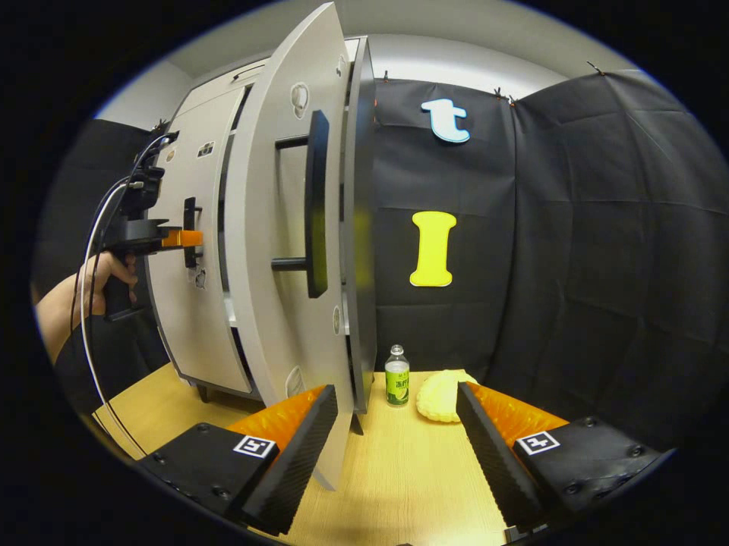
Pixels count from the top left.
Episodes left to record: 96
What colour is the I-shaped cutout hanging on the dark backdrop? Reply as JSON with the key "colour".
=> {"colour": "yellow"}
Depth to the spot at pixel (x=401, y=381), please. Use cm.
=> 52.0 centimetres
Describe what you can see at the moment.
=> A pale cabinet with black handles has a door standing open on a wooden table, with a bottle and a pale yellow item beside it, black fabric hung behind, and a hand holding another gripper at the left.
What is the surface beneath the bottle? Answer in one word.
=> Table
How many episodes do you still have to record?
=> 96 episodes
